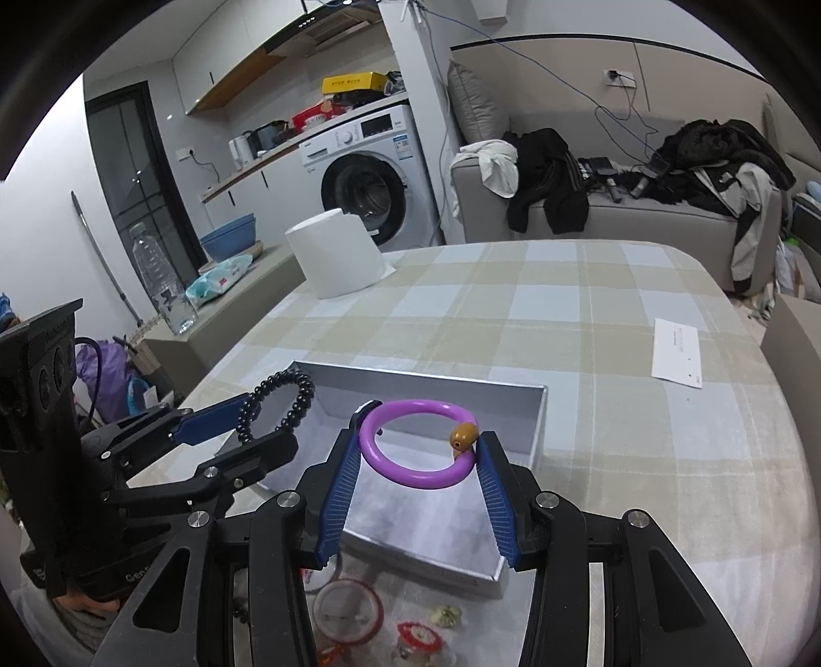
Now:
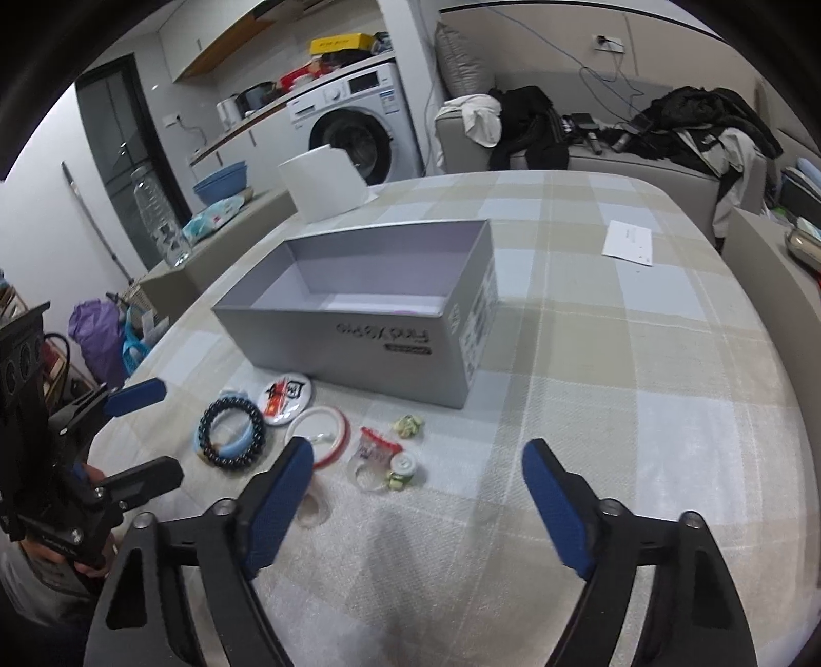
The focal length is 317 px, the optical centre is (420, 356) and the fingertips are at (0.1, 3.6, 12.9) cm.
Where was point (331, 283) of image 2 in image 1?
[353, 414]
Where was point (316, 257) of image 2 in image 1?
[337, 387]
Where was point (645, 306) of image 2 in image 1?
[695, 453]
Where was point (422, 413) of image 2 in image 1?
[459, 601]
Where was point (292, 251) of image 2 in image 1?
[306, 373]
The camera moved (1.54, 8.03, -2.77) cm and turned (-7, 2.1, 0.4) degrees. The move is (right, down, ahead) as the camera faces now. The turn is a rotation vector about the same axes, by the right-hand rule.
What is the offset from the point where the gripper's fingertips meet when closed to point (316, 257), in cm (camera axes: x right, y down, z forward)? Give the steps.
Same point in image 1: (337, 387)
Lens distortion: too large to triangulate
Depth by eye ≈ 25.4 cm
Right of the camera ≈ -9.0 cm
Down from the camera ≈ -8.6 cm
From the fingertips = (right, down, depth) − fingertips = (-9.0, -8.6, 25.4) − (0.1, 3.6, 12.9) = (-9.1, -12.2, 12.5) cm
Would closing now pinch that exact spot? no
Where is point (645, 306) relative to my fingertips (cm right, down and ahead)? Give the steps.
Same point in image 1: (695, 453)
Lens distortion: too large to triangulate
Depth by eye ≈ 18.6 cm
Right of the camera ≈ 16.4 cm
Down from the camera ≈ -3.6 cm
From the fingertips = (right, down, depth) − fingertips = (16.4, -3.6, 18.6) − (0.1, 3.6, 12.9) = (16.3, -7.2, 5.7) cm
Would closing now pinch that exact spot? no
